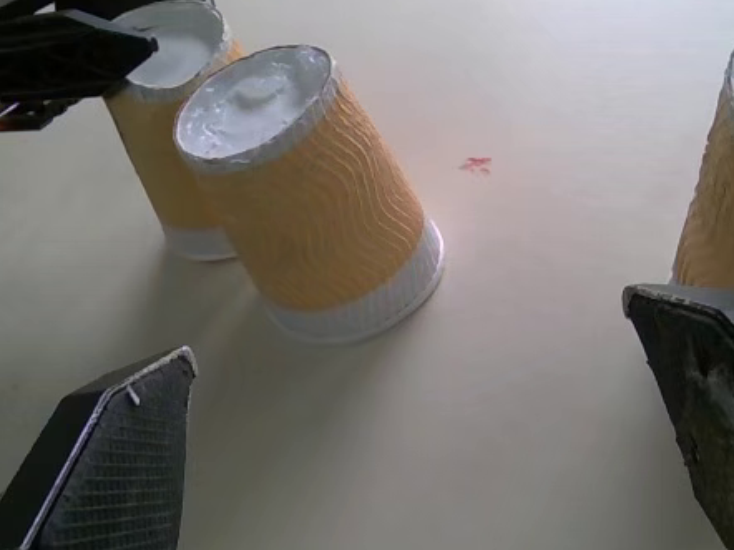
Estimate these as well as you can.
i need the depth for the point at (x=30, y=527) It's 5.9 centimeters away.
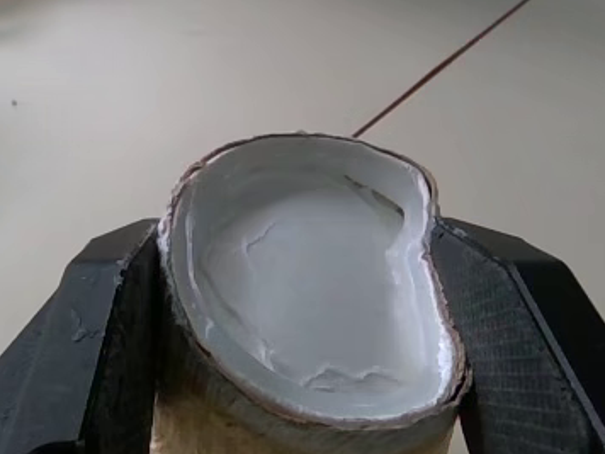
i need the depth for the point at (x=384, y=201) It's 11.4 centimeters away.
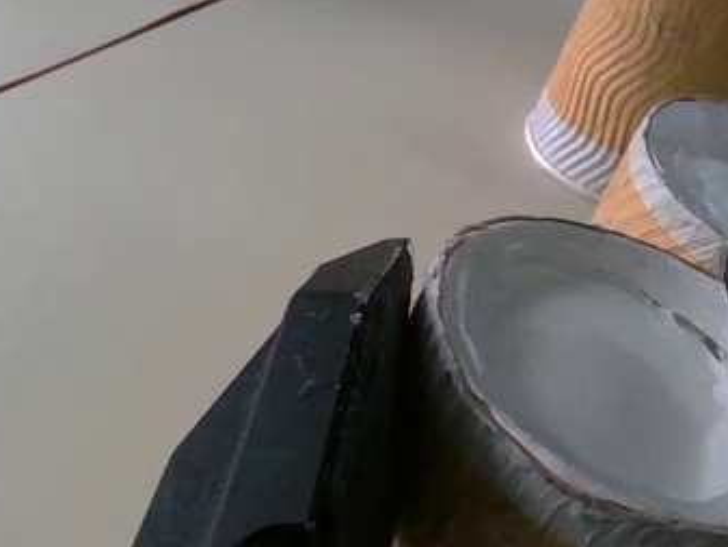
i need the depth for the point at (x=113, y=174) It's 23.9 centimeters away.
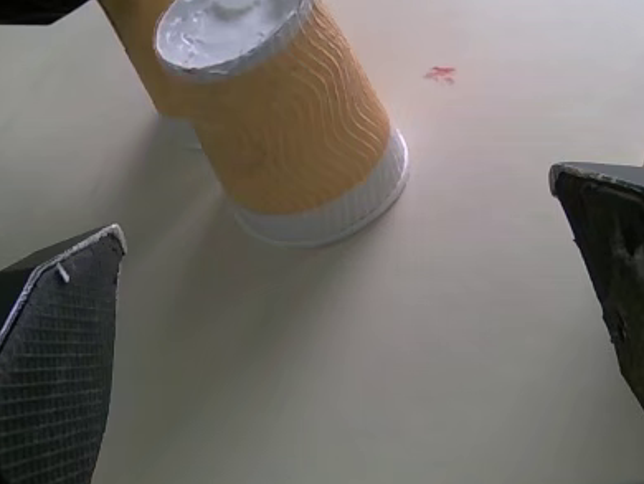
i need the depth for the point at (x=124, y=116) It's 30.8 centimeters away.
